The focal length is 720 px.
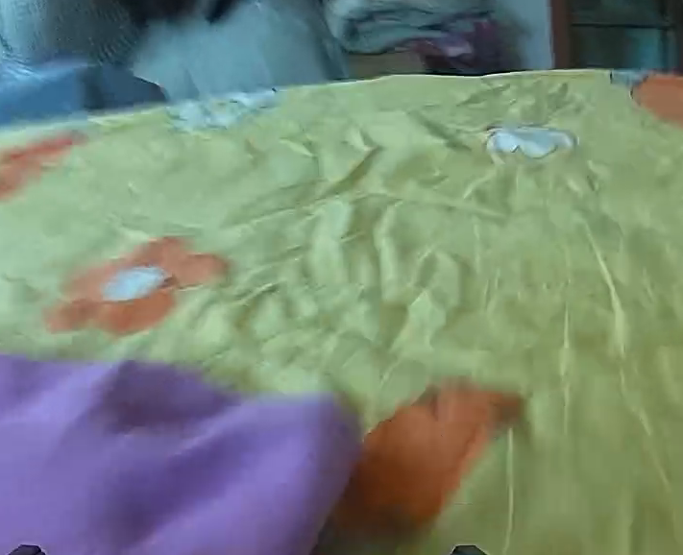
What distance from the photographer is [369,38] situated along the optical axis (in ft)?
6.278

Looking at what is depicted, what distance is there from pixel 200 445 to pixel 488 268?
0.173 m

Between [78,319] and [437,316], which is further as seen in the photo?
[78,319]

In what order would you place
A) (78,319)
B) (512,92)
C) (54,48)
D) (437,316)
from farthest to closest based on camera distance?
1. (54,48)
2. (512,92)
3. (78,319)
4. (437,316)

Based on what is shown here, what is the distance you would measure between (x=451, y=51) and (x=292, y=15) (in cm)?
45.4

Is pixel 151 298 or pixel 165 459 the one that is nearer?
pixel 165 459

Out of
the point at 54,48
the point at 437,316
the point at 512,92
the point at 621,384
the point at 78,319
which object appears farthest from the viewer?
the point at 54,48

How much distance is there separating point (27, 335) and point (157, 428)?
157 millimetres

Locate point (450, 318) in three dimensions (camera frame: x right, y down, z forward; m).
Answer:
(0.046, 0.017, 0.306)

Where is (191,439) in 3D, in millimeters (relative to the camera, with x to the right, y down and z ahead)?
(-48, 51, 223)

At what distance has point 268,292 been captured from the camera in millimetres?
347

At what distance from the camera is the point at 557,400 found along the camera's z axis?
0.820 feet

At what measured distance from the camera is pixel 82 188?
53.3cm

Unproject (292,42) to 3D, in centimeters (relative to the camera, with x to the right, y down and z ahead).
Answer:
(-11.5, -62.4, 183.8)

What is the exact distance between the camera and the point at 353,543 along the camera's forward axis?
0.684 ft

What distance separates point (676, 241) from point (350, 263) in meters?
0.166

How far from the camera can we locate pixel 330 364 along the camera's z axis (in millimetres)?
289

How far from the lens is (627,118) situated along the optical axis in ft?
1.611

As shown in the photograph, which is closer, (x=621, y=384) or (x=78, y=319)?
(x=621, y=384)

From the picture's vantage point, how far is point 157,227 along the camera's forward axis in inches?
17.37

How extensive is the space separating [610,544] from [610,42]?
3452 millimetres

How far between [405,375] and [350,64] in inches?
71.13

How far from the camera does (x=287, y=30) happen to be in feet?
6.021
